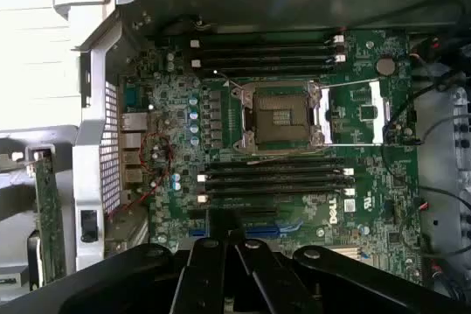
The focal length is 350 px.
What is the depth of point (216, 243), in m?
0.112
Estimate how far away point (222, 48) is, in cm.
36.8
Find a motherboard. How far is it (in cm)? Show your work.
Location: (259, 125)
Edge pixels: (265, 34), (271, 244)
Size in the image = √((271 − 265)² + (244 − 34)²) = 210 px
Real size ≈ 22.4 cm
Distance from the camera = focal length × real size / size in the image = 350 × 22.4 / 210 = 37.3 cm
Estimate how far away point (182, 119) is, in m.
0.367
